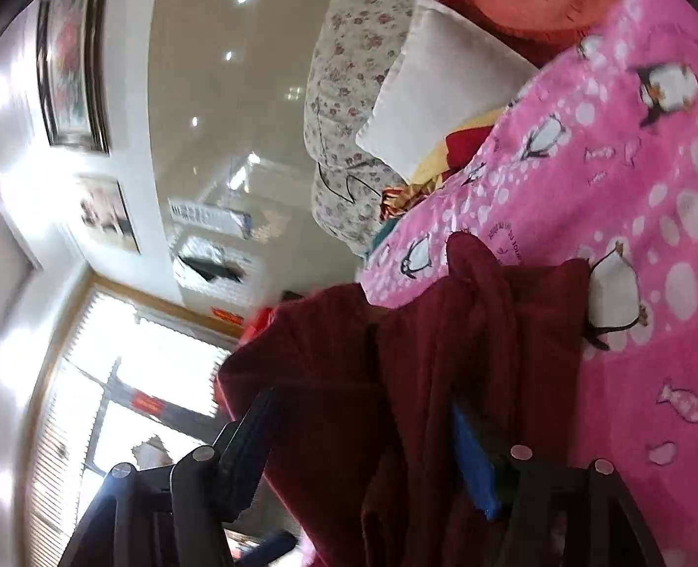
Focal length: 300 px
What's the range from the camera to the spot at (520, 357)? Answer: 10.6 cm
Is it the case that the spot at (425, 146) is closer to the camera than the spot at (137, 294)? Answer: Yes
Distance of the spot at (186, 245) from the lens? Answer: 174.4 cm
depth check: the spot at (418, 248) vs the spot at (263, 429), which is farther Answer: The spot at (418, 248)
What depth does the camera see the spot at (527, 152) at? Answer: 18.8 cm
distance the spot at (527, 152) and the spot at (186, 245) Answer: 195.5 cm
